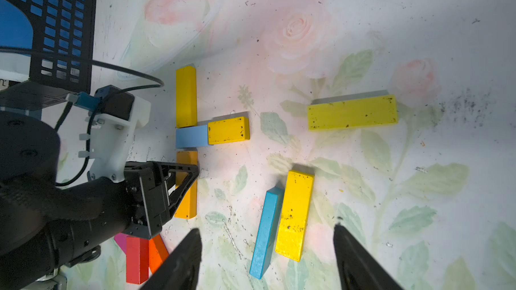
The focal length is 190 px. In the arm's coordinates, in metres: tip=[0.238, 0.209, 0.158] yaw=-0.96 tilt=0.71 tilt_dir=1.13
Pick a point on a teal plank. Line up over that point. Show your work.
Teal plank: at (268, 214)
Where the gripper would land: (308, 188)
Gap right in the picture ≈ -0.044 m
Gap up in the picture ≈ -0.028 m
Picture right, in the arm's axes = (cos(yaw), sin(yaw)) = (cos(-0.96), sin(-0.96)) = (0.574, -0.819)
Picture up, in the arm's axes = (-sin(yaw), cos(yaw)) = (0.819, 0.574)
Move = gap right * picture right + gap up * picture up = -0.044 * (0.574, -0.819) + (-0.028) * (0.819, 0.574) = (-0.048, 0.020) m
Goal = tip + move = (0.238, 0.209) + (-0.048, 0.020) = (0.190, 0.229) m
Length of the move = sqrt((-0.048)^2 + 0.020^2) = 0.052 m
Already lined up (within 0.02 m)? 0.052 >= 0.02, so no
